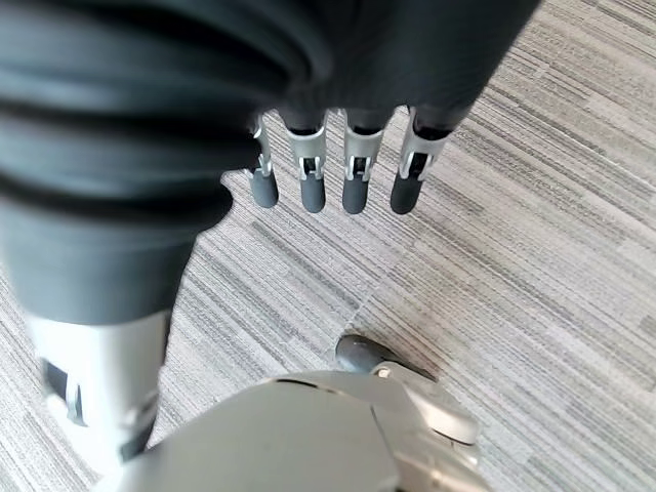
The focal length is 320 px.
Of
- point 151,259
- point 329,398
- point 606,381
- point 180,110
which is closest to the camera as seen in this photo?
point 180,110

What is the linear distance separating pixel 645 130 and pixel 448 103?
0.762 meters

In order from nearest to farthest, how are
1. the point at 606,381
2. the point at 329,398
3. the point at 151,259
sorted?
1. the point at 151,259
2. the point at 329,398
3. the point at 606,381

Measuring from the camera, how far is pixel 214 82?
6.0cm

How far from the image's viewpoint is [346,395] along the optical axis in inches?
7.12

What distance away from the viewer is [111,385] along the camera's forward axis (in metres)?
0.116

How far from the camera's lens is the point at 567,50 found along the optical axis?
63.2 cm

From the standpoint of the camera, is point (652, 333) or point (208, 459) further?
point (652, 333)

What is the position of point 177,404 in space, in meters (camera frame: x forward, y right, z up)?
(0.600, -0.249, -0.264)

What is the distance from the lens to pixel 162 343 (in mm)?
125

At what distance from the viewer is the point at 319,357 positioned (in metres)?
0.574

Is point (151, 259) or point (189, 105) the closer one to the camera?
point (189, 105)

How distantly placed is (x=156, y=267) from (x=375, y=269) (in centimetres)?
51.9

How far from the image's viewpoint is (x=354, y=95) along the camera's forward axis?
0.272ft

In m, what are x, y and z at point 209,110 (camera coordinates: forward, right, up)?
(0.073, -0.023, 0.034)

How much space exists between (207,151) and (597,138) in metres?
0.763

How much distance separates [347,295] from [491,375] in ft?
0.878

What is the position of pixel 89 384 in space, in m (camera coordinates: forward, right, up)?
(0.113, -0.078, -0.043)

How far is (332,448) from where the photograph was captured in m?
0.135

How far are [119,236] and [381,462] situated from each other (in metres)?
0.131

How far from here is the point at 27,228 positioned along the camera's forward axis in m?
0.083

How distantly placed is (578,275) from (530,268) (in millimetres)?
76

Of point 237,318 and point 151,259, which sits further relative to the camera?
point 237,318
